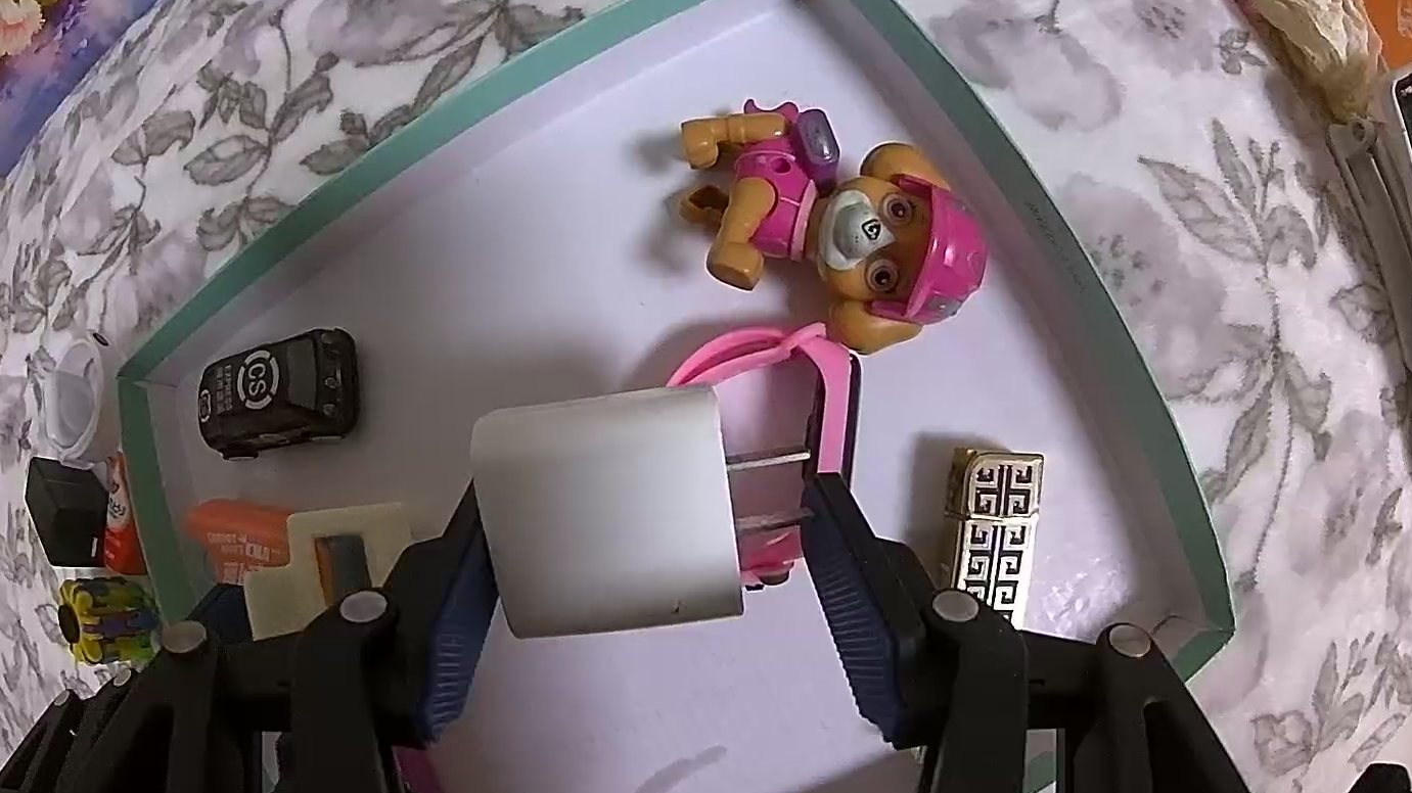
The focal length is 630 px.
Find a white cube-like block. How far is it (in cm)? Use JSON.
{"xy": [605, 506], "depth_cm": 9.7}
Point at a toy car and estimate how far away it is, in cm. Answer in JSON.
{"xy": [293, 390], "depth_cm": 15.6}
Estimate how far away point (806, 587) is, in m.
0.144
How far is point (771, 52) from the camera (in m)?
0.178
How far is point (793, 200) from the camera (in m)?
0.139
